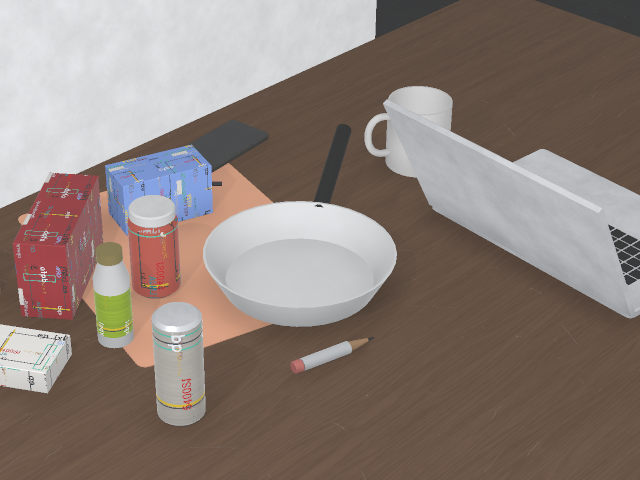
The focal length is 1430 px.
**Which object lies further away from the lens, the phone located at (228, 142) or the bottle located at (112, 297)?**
The phone.

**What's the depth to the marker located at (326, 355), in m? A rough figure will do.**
1.6 m.

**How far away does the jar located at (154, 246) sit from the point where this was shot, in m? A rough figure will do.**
1.7 m.

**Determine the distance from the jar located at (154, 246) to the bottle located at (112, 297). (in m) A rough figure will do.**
0.1 m.

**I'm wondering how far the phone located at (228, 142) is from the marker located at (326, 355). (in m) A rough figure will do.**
0.5 m.

